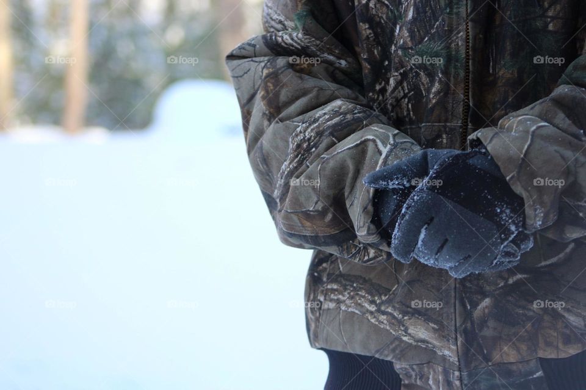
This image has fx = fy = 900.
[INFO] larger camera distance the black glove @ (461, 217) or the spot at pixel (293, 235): the spot at pixel (293, 235)
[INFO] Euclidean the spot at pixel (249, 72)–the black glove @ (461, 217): 12.3 in
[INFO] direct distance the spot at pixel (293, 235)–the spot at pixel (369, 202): 4.1 in
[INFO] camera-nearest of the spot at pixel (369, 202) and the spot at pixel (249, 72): the spot at pixel (369, 202)
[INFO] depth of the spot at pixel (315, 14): 37.7 in
